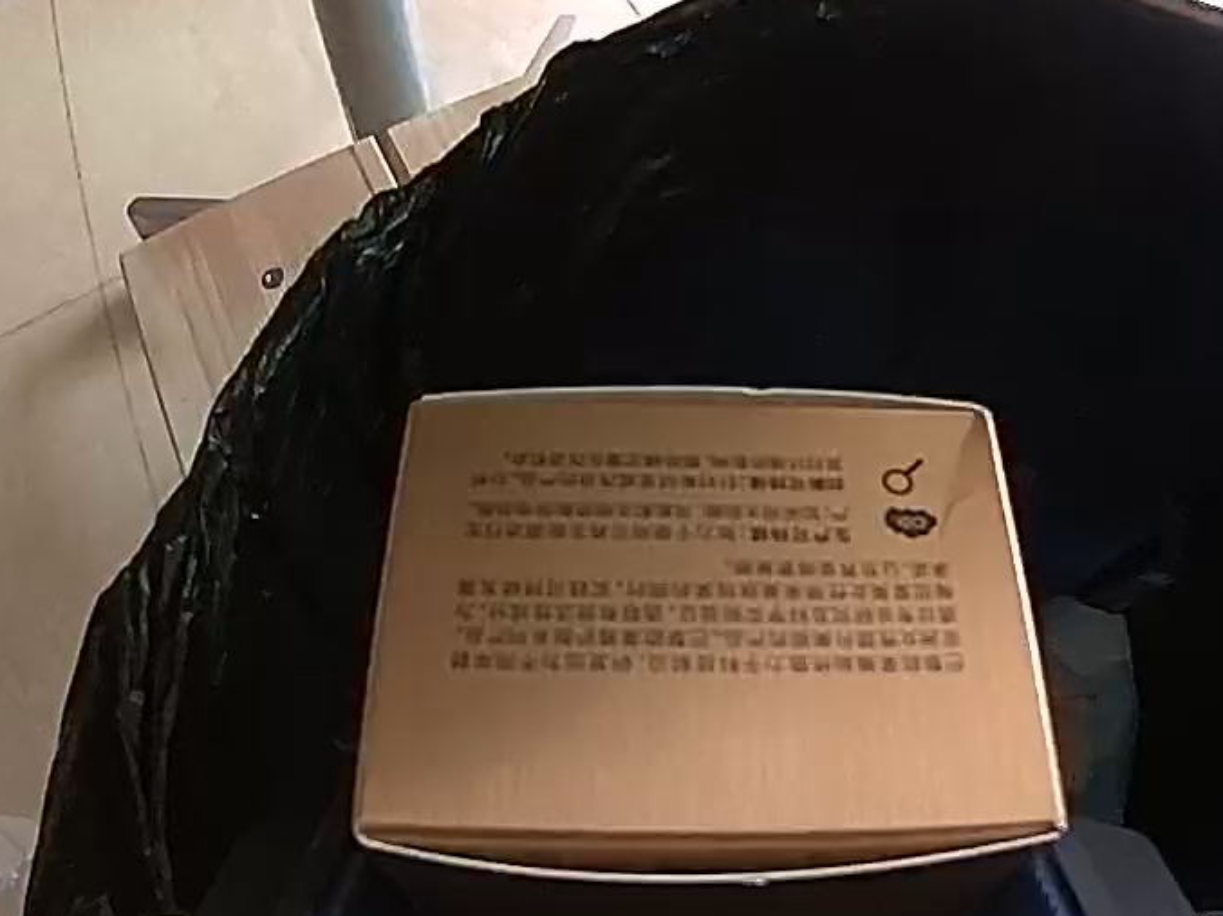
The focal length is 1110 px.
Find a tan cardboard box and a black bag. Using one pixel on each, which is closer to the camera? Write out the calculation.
Tan cardboard box: pixel (721, 631), depth: about 9.0 cm
Black bag: pixel (736, 145), depth: about 16.9 cm
Compare the depths: 9.0 < 16.9
Closer to the camera: tan cardboard box
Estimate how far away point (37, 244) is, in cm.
93.5
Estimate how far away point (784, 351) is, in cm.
20.5
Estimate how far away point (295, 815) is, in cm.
9.1
